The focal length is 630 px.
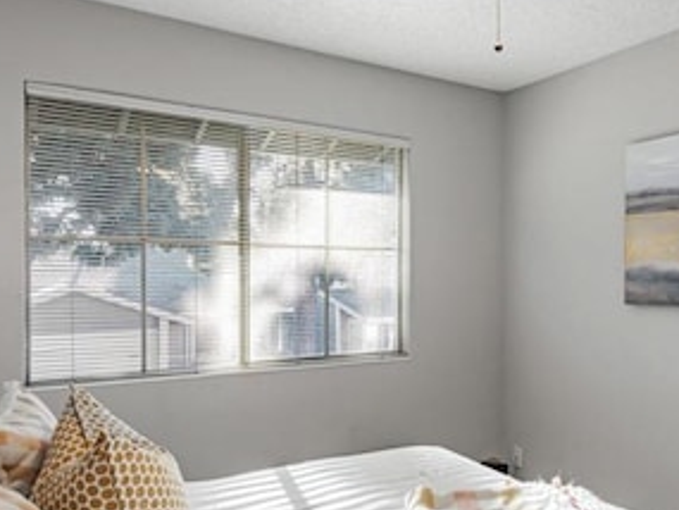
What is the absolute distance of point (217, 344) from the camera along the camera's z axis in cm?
321

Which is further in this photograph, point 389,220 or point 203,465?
point 389,220

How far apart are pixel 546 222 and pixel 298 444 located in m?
1.91

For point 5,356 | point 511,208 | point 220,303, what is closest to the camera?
point 5,356

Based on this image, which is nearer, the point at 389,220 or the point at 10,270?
the point at 10,270

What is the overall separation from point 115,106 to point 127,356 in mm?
1146

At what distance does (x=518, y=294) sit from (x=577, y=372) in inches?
24.8

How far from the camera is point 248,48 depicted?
3.24 m

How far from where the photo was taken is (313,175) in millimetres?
3507

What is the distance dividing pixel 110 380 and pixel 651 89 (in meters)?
2.95

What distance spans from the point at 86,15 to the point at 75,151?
1.94ft

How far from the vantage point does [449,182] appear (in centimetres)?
384

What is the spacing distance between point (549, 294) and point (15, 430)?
2.93 metres

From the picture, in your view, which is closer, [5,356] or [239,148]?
[5,356]

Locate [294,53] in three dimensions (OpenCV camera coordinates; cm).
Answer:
(-22, -105, 336)

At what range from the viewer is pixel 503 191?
13.1 ft

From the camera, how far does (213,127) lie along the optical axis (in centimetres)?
322

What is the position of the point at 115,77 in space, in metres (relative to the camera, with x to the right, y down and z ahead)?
(-0.99, -0.79, 2.92)

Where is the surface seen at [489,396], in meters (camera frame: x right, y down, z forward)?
(0.96, 0.90, 3.90)

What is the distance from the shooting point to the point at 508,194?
3962mm

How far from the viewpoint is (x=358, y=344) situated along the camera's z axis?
11.9ft

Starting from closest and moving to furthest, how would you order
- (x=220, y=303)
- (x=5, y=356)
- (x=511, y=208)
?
(x=5, y=356)
(x=220, y=303)
(x=511, y=208)

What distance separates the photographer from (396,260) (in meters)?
3.75
